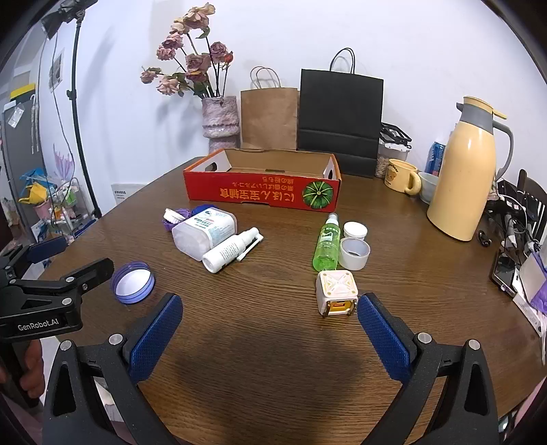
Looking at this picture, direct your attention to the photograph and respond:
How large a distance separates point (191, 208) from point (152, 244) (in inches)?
4.98

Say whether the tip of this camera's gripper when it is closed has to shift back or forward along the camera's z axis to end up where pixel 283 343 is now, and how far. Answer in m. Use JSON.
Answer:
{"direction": "forward", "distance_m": 0.059}

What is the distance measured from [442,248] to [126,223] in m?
0.649

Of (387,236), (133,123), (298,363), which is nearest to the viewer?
(298,363)

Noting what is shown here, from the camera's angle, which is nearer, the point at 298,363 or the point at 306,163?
the point at 298,363

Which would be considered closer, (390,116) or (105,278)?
(105,278)

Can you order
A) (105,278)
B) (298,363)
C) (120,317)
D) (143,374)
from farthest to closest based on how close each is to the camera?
(120,317)
(298,363)
(105,278)
(143,374)

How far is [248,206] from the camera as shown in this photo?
419 mm

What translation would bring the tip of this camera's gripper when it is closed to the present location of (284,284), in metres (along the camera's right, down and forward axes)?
(0.016, 0.028, 0.125)

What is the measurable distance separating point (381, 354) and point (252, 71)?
2.673 feet

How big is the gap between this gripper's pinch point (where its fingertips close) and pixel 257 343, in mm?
96

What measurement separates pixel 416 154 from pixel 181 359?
865 millimetres

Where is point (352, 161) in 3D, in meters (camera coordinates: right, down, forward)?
(0.253, -0.217, 0.583)

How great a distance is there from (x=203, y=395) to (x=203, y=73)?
71.4cm

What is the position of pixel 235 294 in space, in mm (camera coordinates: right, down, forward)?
(-41, 74, 240)

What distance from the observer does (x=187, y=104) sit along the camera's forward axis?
27.73 inches

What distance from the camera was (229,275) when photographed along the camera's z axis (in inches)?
10.48

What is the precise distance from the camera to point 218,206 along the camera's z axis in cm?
42.0

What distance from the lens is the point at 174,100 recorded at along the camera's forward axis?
69.9 centimetres

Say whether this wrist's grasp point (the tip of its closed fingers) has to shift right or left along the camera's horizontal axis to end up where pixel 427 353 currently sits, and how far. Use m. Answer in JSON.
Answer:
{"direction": "right", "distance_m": 0.057}

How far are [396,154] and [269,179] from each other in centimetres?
44.7

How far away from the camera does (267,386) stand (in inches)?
5.92

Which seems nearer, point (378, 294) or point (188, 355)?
point (188, 355)

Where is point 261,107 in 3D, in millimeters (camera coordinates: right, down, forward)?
(-29, -415, 612)

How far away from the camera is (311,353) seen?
0.177 meters

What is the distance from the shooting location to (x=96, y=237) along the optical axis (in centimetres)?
33.3

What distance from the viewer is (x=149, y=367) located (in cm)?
6.1
